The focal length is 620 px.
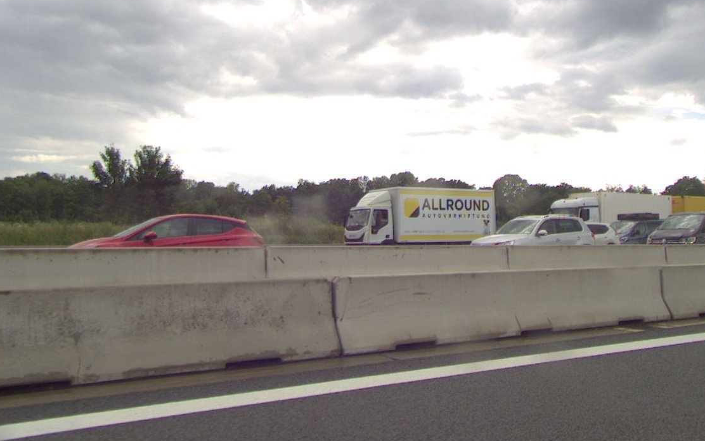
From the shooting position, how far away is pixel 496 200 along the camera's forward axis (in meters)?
32.8

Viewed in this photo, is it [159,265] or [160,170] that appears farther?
[160,170]

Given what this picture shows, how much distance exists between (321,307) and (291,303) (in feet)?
1.18

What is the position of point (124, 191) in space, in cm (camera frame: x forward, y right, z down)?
(5490, -2030, -245)

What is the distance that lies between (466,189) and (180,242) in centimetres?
2138

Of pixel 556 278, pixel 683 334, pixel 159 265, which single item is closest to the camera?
pixel 683 334

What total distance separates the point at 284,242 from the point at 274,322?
5.09 metres

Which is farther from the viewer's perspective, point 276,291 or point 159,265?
point 159,265

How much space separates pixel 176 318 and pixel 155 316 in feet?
0.67

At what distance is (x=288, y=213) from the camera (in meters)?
45.5

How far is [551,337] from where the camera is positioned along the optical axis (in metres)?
7.68

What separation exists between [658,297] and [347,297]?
579cm

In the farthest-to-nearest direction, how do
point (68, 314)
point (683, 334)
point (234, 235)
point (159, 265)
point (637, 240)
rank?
point (637, 240)
point (234, 235)
point (159, 265)
point (683, 334)
point (68, 314)

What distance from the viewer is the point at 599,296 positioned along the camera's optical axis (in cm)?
929

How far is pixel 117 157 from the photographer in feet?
182

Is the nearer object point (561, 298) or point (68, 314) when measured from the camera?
point (68, 314)

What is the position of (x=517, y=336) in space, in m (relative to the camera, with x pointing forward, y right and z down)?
(7.91, 2.06, 1.39)

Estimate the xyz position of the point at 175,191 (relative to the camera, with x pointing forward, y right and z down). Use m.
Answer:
(54.78, -15.74, -2.47)

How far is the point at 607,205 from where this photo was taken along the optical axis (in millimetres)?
40970

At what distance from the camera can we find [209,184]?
6088cm

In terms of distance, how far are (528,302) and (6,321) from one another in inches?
248

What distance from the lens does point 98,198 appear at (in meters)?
55.0

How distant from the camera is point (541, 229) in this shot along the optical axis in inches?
712
